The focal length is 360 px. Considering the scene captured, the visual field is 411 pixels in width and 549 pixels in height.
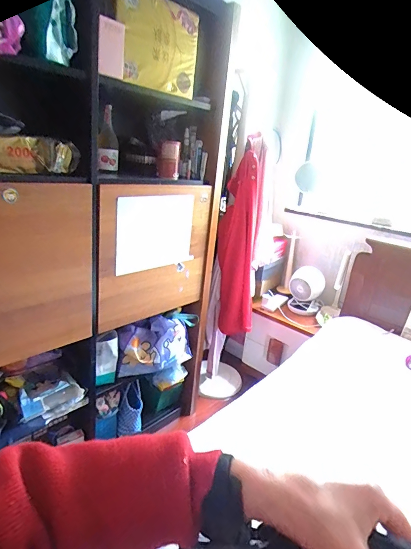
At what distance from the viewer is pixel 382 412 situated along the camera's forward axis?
146.4cm

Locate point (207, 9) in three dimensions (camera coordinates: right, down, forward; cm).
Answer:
(0.9, -102.0, 137.0)

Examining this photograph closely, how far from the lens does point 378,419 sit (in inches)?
56.52

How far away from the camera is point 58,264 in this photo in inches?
48.82

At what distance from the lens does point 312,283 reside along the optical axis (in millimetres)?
2417

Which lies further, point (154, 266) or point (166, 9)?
point (154, 266)

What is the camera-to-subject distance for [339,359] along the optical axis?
70.59 inches

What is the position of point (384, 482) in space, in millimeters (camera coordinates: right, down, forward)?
(581, 675, 1154)

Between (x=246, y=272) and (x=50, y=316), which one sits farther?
(x=246, y=272)

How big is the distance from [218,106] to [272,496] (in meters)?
1.569

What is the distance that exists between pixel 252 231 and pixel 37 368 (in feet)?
4.153

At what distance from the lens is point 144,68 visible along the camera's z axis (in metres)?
1.289

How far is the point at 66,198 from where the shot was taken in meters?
1.197

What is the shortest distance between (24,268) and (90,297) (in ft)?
0.862

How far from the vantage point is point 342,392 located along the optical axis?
5.183 feet

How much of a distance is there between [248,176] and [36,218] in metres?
1.106

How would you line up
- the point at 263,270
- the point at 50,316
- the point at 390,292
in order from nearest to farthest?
the point at 50,316 < the point at 390,292 < the point at 263,270

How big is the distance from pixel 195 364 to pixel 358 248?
126.3 cm

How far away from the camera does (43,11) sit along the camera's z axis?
0.895 m

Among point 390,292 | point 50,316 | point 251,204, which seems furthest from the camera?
point 390,292

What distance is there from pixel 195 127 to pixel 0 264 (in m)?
1.052

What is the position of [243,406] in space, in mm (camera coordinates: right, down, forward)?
(153, 527, 1420)
